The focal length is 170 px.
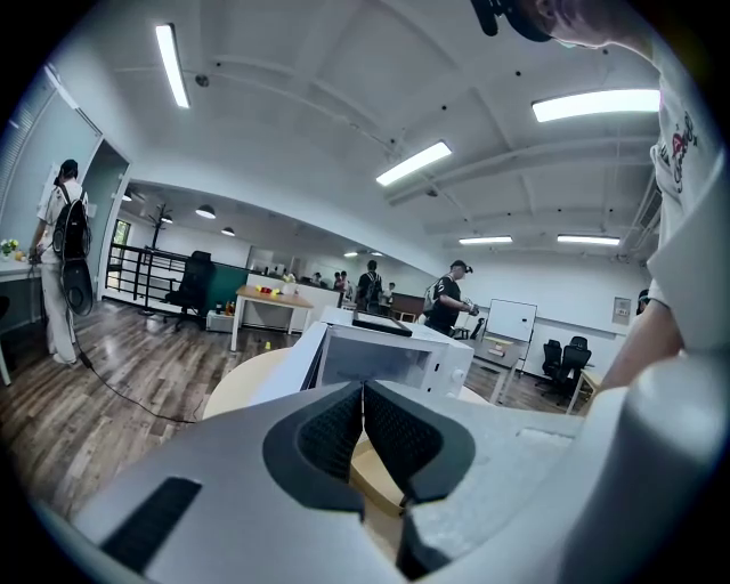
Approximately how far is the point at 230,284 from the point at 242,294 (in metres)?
1.011

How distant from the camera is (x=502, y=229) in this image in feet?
11.514

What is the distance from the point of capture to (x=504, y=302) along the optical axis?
374.5cm

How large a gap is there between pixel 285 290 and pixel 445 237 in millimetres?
4812

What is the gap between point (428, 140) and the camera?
215.4cm

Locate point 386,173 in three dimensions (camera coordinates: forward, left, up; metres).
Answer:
(2.222, -0.314, 1.762)

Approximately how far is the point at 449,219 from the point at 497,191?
61.16 inches

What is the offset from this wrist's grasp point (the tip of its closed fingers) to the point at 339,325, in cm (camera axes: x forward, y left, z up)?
(28.9, 6.7, -2.1)

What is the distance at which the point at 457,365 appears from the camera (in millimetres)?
439

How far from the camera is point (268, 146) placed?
7.920 ft

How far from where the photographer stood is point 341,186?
10.982 feet

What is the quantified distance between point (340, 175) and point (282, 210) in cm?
150.0

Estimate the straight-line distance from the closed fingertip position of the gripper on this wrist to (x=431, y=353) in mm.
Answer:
403

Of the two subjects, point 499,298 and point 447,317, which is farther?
point 499,298

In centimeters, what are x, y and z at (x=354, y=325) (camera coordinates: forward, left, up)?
(41.6, 2.5, -7.7)

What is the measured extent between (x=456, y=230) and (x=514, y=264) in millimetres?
1877

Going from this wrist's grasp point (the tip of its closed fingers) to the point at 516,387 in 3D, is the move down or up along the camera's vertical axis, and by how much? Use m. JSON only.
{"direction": "down", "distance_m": 1.747}

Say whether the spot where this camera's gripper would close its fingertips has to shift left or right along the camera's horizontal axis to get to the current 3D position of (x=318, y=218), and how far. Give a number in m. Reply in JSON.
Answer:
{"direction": "left", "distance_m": 0.912}

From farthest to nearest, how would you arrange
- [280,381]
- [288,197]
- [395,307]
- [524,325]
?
[395,307], [524,325], [288,197], [280,381]

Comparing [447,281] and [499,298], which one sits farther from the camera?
[499,298]

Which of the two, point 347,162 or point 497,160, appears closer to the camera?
point 497,160

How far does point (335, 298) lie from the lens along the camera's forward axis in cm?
356.2

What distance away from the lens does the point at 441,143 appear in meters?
1.430

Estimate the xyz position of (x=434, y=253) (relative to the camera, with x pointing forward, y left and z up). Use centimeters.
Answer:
(515.2, -218.4, 127.4)

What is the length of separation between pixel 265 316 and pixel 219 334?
86.4 centimetres

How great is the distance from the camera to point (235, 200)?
2.378 metres

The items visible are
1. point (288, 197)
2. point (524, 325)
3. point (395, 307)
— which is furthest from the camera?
point (395, 307)
